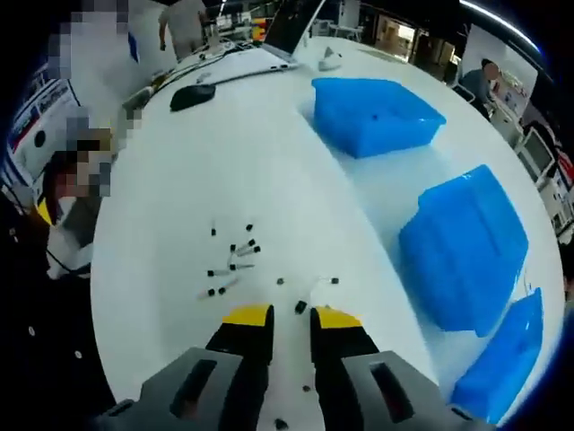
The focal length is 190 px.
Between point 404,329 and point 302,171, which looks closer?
point 404,329

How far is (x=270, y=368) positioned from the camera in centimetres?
10.1

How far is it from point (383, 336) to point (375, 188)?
0.447 ft

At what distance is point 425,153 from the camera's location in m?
0.208

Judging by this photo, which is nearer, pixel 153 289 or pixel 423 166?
pixel 153 289

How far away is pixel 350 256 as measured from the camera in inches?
5.59

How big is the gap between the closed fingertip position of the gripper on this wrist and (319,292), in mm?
10

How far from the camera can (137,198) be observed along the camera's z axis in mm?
175

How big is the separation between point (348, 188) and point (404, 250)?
0.079m

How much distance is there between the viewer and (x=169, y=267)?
13.7 centimetres

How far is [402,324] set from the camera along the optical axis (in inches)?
4.42

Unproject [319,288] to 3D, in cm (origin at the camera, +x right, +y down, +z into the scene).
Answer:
(2.1, 5.2, 13.1)

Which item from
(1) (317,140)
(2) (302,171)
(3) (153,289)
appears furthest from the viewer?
(1) (317,140)

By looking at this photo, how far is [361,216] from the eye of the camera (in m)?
0.159

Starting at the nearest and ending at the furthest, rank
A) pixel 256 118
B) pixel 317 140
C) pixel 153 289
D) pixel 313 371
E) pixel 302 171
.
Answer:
pixel 313 371
pixel 153 289
pixel 302 171
pixel 317 140
pixel 256 118

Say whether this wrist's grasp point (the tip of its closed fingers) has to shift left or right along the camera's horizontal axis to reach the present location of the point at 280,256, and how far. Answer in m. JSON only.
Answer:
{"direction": "left", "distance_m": 0.020}

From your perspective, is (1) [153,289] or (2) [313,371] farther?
(1) [153,289]

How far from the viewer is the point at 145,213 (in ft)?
0.539

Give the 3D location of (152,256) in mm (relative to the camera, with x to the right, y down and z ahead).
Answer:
(-130, 37, 141)

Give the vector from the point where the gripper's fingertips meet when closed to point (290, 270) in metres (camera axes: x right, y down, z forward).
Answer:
(-0.012, -0.015, 0.010)

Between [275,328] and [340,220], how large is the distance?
0.100 m

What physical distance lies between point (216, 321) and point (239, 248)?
61mm

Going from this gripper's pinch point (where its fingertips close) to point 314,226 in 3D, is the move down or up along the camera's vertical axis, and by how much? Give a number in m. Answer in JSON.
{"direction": "up", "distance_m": 0.047}

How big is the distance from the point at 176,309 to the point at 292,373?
0.335 feet

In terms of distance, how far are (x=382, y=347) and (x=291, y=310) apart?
3.06 inches

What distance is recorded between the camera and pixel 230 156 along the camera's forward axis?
199 millimetres

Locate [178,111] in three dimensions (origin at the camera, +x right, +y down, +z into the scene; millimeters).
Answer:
(-216, -201, 274)
